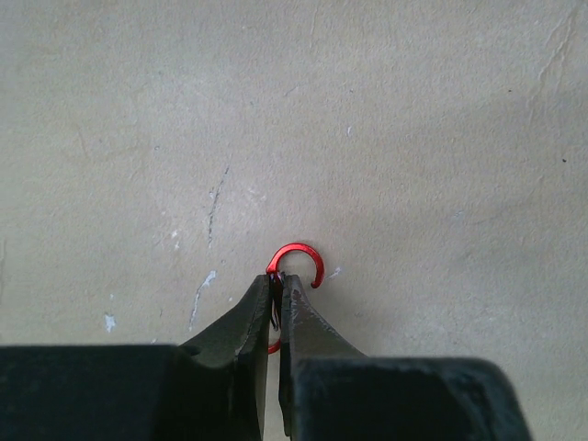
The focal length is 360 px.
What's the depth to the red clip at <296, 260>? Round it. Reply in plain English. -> Looking through the camera, the red clip at <296, 260> is about 15 cm away.
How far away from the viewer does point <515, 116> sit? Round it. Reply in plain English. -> Looking through the camera, point <515, 116> is about 14 cm away.
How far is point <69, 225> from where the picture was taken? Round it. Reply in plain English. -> Point <69, 225> is at a depth of 16 cm.
